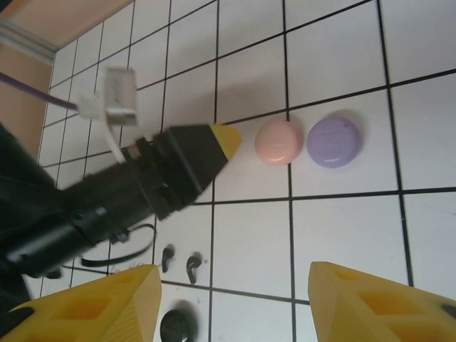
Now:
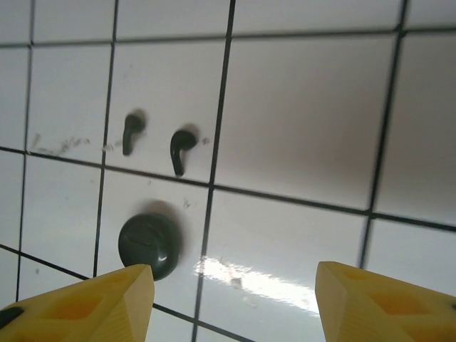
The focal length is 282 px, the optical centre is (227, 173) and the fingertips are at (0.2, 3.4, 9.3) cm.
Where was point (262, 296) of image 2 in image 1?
out of view
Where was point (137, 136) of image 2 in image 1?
[169, 260]
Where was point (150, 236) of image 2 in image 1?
[177, 324]
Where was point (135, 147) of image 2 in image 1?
[169, 267]
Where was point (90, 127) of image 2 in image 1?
[144, 256]
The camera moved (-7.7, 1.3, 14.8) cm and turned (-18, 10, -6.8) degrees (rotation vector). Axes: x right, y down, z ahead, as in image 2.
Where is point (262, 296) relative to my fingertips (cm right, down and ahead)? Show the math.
Same point in image 1: out of view, so can't triangulate
Depth: about 18.3 cm
Right of the camera = (x - centre x) * depth / focal length = (262 - 227) * 18.3 / 282 = 2.3 cm
Down from the camera = (y - centre y) * depth / focal length = (296 - 173) * 18.3 / 282 = 8.0 cm
Offset = (right, down, depth) - fingertips = (2.3, 8.0, 18.3) - (0.2, 3.4, 9.3) = (2.1, 4.6, 9.0) cm
Between the fingers? no
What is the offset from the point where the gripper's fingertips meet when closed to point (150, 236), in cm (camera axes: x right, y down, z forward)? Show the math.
Same point in image 1: (177, 324)
Lens distortion: small
With the camera's turn undone = (177, 324) rotated by (18, -10, 6.8) degrees = (120, 219)
Shift in x = 120 - 150 = -30 px
Pixels from centre = 120 - 227 = -107 px
Depth = (focal length * move right - pixels from centre * move ahead) / shift = (282 * (-7.7) - (-107) * 14.8) / (-30) = (-2171.4 - (-1583.6)) / (-30) = -587.8 / (-30) = 19.6 cm
Right of the camera = (x - centre x) * depth / focal length = (150 - 227) * 19.6 / 282 = -5.4 cm
Down from the camera = (y - centre y) * depth / focal length = (236 - 173) * 19.6 / 282 = 4.4 cm
Offset = (right, down, depth) - fingertips = (-5.4, 4.4, 19.6) - (0.2, 3.4, 9.3) = (-5.6, 1.0, 10.3) cm
Between the fingers? no
